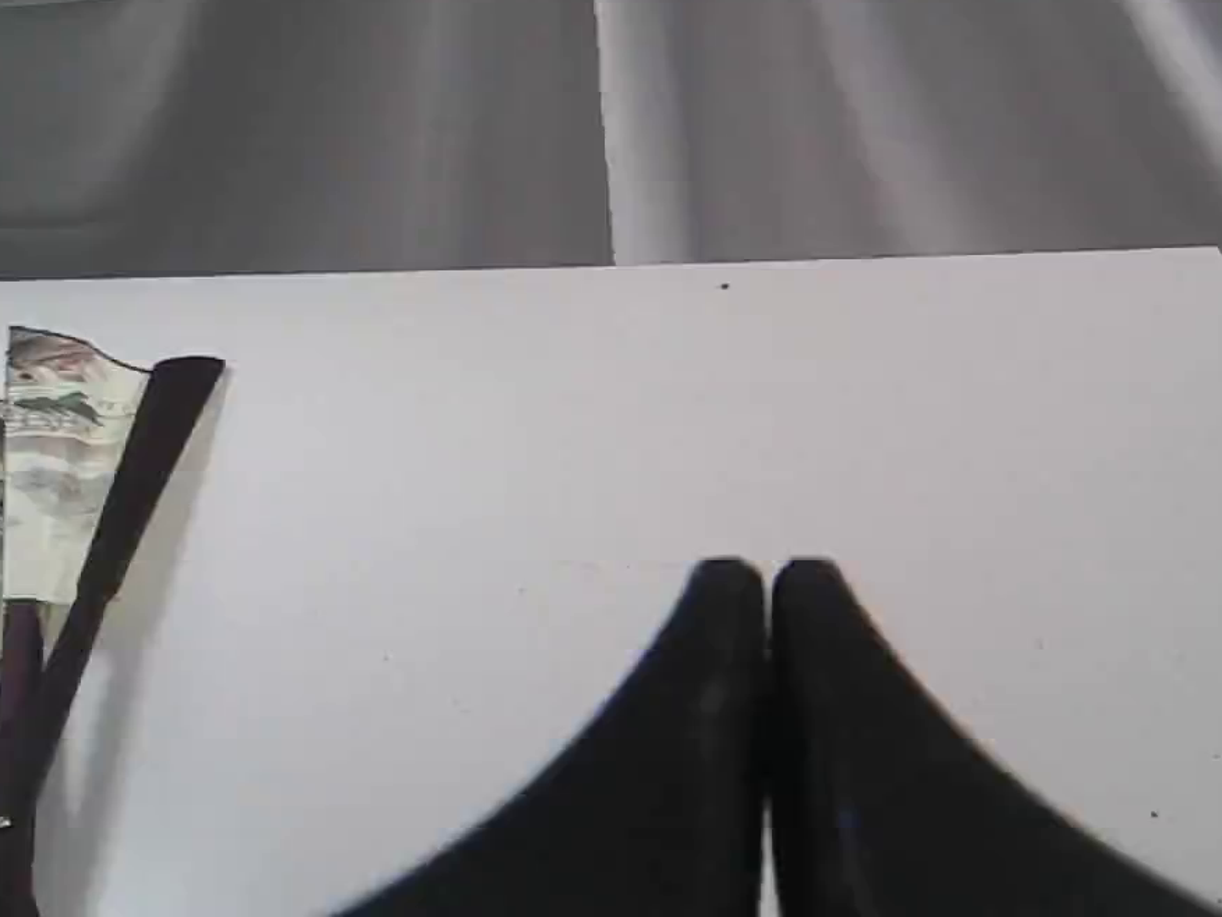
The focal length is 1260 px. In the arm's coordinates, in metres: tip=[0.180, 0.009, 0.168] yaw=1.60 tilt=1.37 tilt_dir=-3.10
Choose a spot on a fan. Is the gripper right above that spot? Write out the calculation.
Fan: pixel (13, 501)
Spot straight below the gripper: below the image
Gap right in the image ≈ -0.274 m
Gap up in the image ≈ 0.276 m
Image right, in the arm's axes = (cos(yaw), sin(yaw)) = (cos(1.60), sin(1.60)) = (-0.029, 1.000)
Image up, in the arm's axes = (-sin(yaw), cos(yaw)) = (-1.000, -0.029)
Move = gap right * image right + gap up * image up = -0.274 * (-0.029, 1.000) + 0.276 * (-1.000, -0.029) = (-0.268, -0.282) m
Target = tip + move = (0.180, 0.009) + (-0.268, -0.282) = (-0.088, -0.273) m
Length of the move = sqrt((-0.268)^2 + (-0.282)^2) = 0.389 m
Lined up (within 0.02 m)? 0.389 >= 0.02, so no
